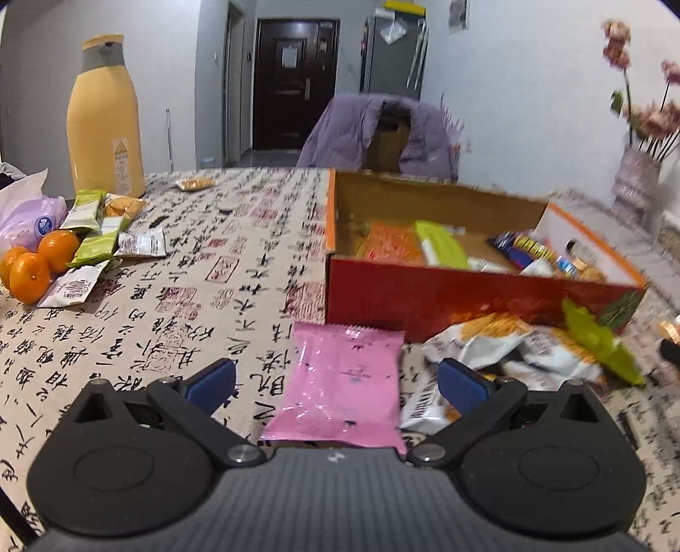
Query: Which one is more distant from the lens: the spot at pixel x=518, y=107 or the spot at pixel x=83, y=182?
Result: the spot at pixel x=518, y=107
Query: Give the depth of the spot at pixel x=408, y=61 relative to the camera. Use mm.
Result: 2402 mm
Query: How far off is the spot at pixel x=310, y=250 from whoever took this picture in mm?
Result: 342 mm
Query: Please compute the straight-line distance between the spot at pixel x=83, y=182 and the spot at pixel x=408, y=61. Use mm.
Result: 2986 mm
